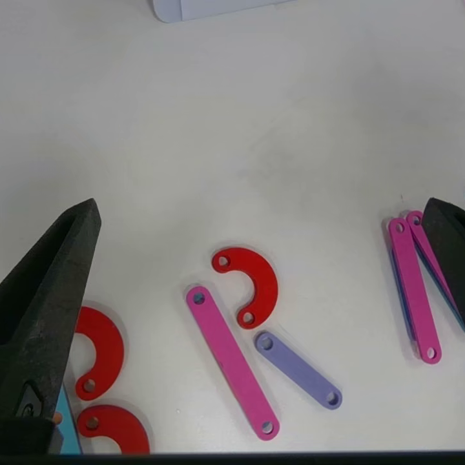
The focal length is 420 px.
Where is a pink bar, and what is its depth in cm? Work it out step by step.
Position in the image: (245, 388)
Endpoints: (192, 288), (272, 438)
Apparent size = sqrt((272 - 192)^2 + (438 - 288)^2) = 170 px
Actual size ≈ 13.2 cm
Distance = focal length * actual size / apparent size = 420 * 13.2 / 170 = 32.6 cm
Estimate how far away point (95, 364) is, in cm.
30.9
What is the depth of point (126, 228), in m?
0.342
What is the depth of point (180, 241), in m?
0.348
